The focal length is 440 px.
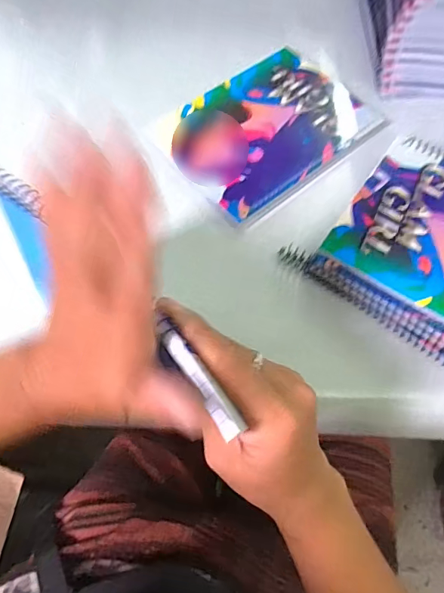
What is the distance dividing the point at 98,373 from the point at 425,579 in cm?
111.8

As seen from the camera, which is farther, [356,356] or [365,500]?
[365,500]

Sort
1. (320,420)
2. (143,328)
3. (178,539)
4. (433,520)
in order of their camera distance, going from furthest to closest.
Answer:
(433,520)
(178,539)
(320,420)
(143,328)

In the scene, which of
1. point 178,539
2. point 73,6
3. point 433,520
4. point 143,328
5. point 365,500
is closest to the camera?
point 143,328

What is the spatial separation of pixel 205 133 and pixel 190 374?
309 mm

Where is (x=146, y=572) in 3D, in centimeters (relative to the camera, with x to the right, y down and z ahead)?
(-6.5, 23.6, 38.1)

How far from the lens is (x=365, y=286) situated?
0.350 m

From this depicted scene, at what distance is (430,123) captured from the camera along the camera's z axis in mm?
461

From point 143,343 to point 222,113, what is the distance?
32.7cm

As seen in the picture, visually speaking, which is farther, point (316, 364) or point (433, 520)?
point (433, 520)

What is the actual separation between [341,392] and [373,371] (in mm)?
30

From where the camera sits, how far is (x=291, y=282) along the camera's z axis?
0.388 m

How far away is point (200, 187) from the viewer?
1.362 ft

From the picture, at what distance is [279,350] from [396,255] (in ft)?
0.395

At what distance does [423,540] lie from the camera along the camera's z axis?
3.384 feet

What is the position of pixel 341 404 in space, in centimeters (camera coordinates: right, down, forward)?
(9.4, 8.5, 34.9)

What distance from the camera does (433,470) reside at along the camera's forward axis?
3.508 feet

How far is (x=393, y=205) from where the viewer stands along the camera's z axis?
37.3cm

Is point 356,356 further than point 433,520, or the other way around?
point 433,520

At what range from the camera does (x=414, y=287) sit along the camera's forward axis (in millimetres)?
343

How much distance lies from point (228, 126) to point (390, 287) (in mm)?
229

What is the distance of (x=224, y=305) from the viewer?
374mm

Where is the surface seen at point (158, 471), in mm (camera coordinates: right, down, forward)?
(-68, 186, 472)
